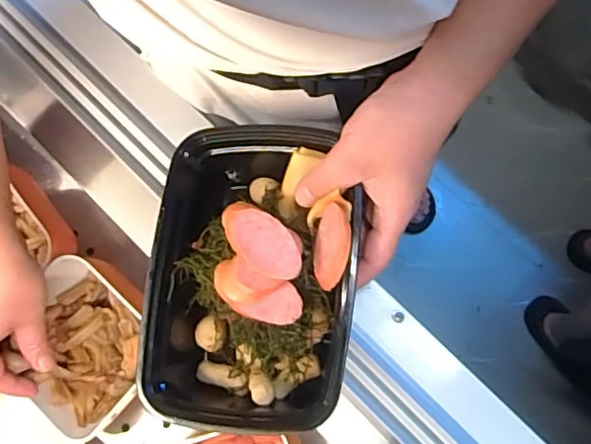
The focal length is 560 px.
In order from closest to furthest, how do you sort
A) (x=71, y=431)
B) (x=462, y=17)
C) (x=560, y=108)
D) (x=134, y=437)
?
1. (x=462, y=17)
2. (x=71, y=431)
3. (x=134, y=437)
4. (x=560, y=108)

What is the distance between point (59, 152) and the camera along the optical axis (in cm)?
52.1

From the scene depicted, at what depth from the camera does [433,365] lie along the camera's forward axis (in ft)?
1.534

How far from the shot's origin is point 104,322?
0.610 metres

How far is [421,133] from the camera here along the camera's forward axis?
36.8 cm

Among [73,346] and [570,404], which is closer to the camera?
[73,346]

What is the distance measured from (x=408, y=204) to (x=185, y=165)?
16.4cm

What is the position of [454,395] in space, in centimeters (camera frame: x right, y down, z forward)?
(13.1, 14.3, 46.0)

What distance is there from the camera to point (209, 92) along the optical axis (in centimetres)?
48.9

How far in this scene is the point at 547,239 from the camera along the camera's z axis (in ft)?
4.894

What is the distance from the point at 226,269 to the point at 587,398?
118.7cm

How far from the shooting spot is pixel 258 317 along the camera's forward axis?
38.7 cm

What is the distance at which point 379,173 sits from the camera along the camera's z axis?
0.381 m

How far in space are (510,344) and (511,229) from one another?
12.40 inches

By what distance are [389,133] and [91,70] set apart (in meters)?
0.291

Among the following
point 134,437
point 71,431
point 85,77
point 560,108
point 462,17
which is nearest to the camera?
point 462,17

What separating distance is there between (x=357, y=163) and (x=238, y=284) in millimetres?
115

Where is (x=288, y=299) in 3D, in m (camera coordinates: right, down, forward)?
(-0.005, 0.054, 0.392)

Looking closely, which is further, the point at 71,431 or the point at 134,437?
the point at 134,437

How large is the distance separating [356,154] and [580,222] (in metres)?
1.301

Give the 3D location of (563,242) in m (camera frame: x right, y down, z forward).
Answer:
(0.706, 0.055, 1.471)

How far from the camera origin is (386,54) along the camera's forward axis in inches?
15.07

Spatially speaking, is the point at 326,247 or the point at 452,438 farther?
the point at 452,438
